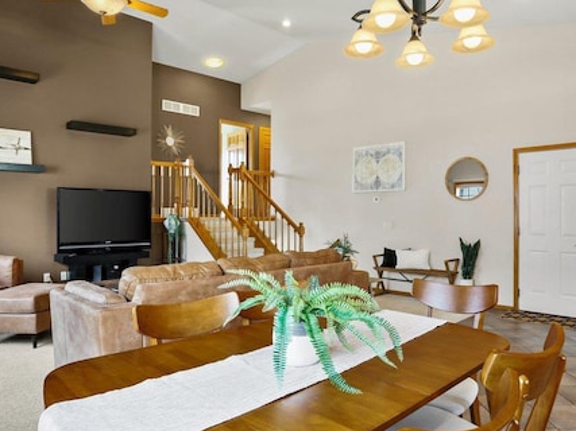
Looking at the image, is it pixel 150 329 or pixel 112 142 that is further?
pixel 112 142

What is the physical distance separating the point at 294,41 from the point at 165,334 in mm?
7022

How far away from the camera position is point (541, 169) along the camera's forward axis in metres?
5.54

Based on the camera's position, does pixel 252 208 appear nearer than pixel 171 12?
No

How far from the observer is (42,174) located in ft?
20.0

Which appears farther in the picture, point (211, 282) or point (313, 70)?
point (313, 70)

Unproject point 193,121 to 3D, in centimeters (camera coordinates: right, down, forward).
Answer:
(-180, -179, 858)

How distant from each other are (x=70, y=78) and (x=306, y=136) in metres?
3.89

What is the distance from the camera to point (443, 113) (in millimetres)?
6402

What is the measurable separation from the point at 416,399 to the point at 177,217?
6.17 m

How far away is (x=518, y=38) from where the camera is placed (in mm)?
5628

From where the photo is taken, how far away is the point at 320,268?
3.94 meters

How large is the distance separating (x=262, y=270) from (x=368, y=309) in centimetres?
210

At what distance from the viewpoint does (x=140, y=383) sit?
1.31 m

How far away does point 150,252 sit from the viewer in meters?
7.19

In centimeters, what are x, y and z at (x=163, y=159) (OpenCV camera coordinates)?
(-224, -102, 816)

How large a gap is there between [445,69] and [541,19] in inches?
53.6

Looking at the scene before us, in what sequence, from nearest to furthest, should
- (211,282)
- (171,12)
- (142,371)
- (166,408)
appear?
(166,408) → (142,371) → (211,282) → (171,12)

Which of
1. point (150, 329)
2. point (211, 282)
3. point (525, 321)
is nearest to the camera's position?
point (150, 329)

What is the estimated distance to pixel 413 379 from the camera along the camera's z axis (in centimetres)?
135

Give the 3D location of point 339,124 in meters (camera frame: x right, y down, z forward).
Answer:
(0.89, -1.57, 7.69)

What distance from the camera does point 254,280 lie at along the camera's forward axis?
147 centimetres

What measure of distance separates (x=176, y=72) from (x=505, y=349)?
310 inches
